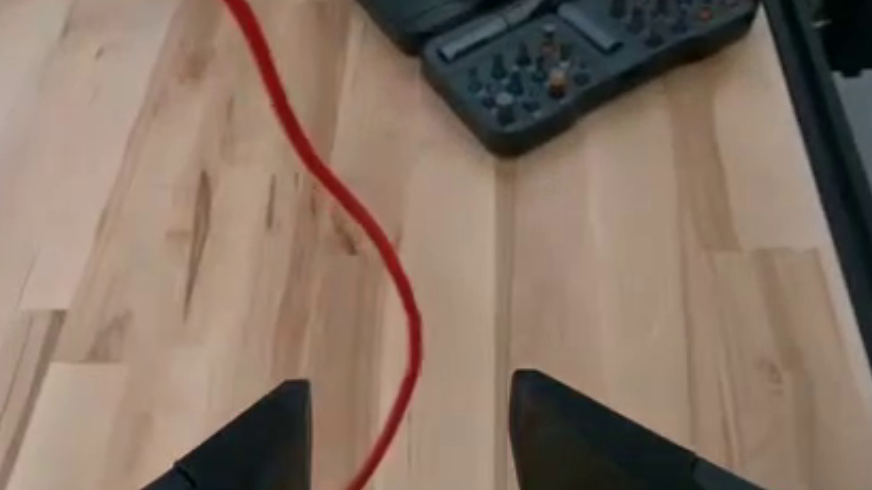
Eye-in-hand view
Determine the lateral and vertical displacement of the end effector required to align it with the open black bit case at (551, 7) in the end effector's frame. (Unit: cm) right: 10.3, up: 7.2
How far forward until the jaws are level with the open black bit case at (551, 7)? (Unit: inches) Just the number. 12.2
